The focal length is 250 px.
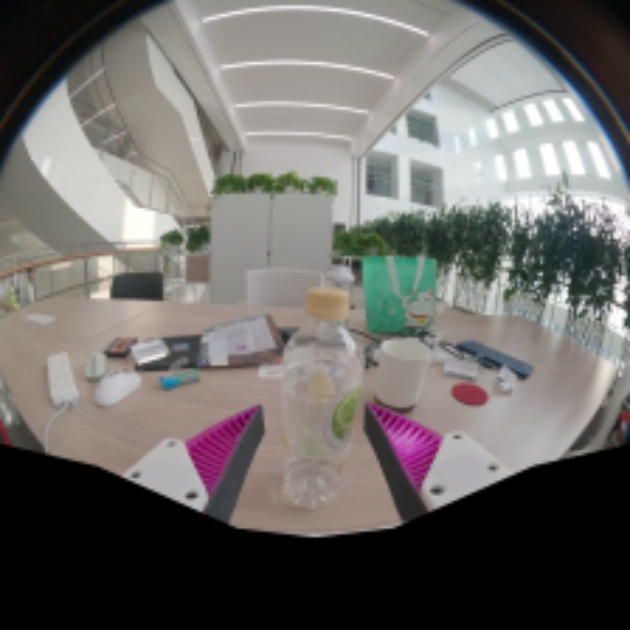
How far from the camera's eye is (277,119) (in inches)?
226.29

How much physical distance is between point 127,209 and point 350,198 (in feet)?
21.684

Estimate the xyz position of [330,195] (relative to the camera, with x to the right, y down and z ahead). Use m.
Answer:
(0.200, -1.567, 2.996)

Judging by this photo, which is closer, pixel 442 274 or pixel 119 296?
pixel 119 296

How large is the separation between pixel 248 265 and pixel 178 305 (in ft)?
6.894

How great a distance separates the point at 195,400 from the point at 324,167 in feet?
27.983

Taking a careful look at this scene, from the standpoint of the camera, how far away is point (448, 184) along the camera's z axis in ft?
20.120

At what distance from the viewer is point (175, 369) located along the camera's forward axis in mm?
457

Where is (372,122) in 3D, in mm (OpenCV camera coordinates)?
(1613, -5392, 5194)

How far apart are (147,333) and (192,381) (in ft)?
1.226

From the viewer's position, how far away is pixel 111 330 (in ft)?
2.046

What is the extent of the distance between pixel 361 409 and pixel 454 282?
3530 mm

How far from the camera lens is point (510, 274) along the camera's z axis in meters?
2.276

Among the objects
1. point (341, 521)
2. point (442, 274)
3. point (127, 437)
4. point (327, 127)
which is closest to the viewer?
point (341, 521)

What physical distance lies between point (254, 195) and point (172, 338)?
2.791 metres

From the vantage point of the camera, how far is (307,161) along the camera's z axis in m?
7.122

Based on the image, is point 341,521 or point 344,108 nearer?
point 341,521

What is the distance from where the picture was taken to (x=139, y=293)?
4.512 ft

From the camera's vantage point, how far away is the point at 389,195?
7.197 meters

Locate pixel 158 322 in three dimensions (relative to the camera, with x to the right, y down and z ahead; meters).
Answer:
(-0.568, 0.030, 0.765)

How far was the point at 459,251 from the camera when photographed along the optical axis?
3.022 m

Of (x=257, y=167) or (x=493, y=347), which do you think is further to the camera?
(x=257, y=167)

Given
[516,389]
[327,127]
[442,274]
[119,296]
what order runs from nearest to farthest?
[516,389]
[119,296]
[442,274]
[327,127]
